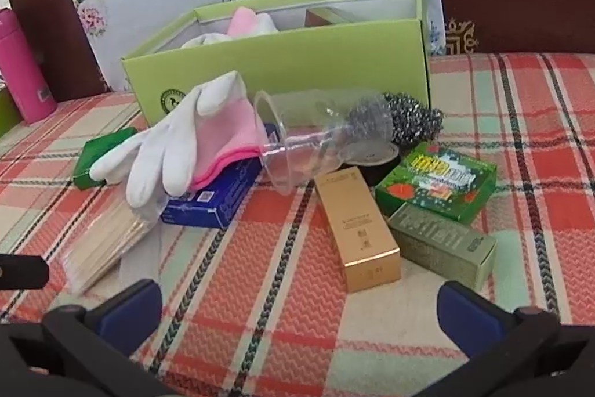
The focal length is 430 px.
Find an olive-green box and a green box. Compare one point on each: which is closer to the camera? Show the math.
Olive-green box: pixel (442, 246), depth ≈ 21.5 cm
Green box: pixel (378, 52), depth ≈ 31.3 cm
Comparison: 21.5 < 31.3
Answer: olive-green box
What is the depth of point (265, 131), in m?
0.311
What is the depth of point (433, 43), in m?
0.457
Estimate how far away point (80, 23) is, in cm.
55.4
